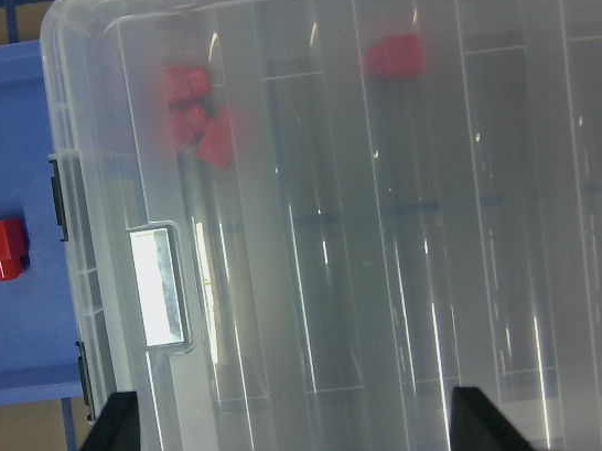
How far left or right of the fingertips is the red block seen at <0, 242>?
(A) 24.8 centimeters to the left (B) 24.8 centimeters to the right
(A) 24.8 centimeters to the left
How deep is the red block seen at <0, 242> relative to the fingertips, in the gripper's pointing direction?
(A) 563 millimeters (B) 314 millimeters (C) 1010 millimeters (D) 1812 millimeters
(B) 314 millimeters
